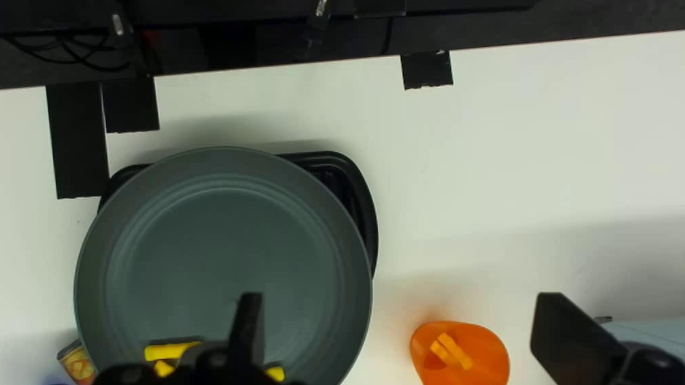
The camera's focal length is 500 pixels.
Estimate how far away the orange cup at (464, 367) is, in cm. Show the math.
Physical span ≈ 7.7 cm
Edge pixels: (415, 367), (508, 367)
Apparent span = 508 − 415 = 93 px
Depth = focal length × physical span / apparent span = 500 × 7.7 / 93 = 41.4 cm
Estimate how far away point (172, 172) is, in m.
0.434
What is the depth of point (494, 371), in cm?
41.5
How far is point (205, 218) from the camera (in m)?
0.459
